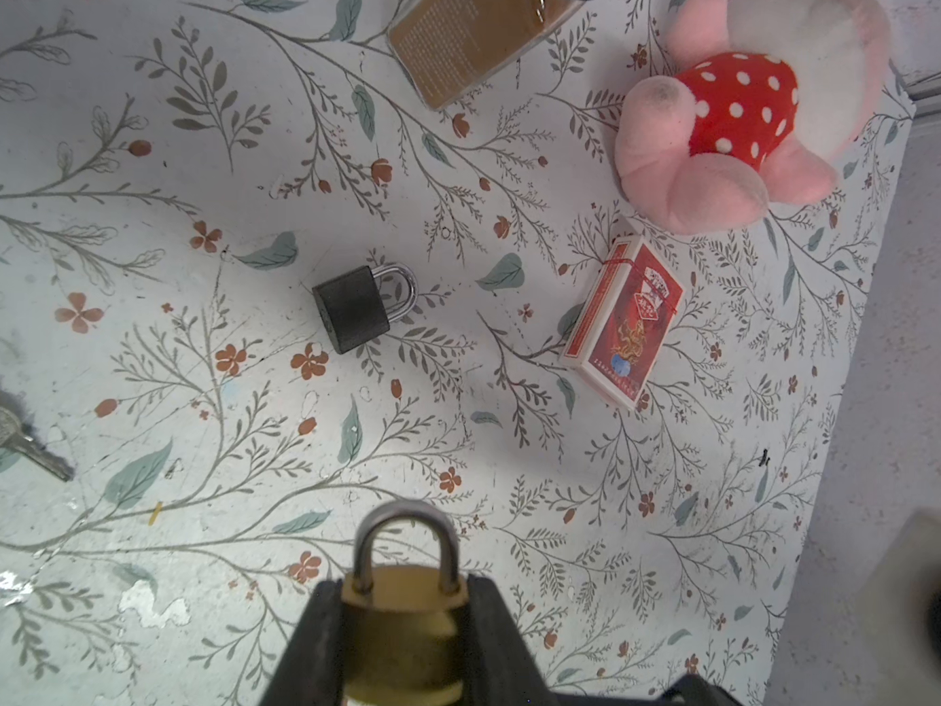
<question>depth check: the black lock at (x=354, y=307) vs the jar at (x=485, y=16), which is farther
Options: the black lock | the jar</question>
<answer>the black lock</answer>
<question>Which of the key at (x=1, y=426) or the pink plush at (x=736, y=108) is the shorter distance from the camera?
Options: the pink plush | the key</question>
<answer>the key</answer>
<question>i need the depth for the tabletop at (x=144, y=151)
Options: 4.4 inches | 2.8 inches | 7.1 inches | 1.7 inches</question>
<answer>7.1 inches</answer>
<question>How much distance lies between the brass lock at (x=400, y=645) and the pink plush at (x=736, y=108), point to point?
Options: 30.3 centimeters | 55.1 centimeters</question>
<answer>30.3 centimeters</answer>
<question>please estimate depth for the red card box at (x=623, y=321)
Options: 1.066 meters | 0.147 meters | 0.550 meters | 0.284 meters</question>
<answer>0.284 meters</answer>
